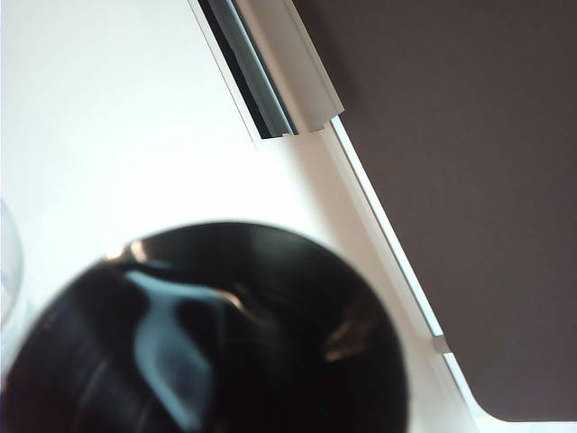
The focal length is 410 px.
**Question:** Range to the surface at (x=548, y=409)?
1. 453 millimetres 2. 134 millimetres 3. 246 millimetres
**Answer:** 1.

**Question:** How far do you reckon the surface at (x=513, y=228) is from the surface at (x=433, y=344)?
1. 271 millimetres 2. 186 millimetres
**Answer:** 2.

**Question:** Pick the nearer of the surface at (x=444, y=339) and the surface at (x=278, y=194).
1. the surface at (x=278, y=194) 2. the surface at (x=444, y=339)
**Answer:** 1.

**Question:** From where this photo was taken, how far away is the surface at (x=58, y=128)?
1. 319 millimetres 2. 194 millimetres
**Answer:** 1.

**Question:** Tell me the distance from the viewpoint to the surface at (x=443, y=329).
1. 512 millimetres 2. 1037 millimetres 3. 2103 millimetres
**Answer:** 1.

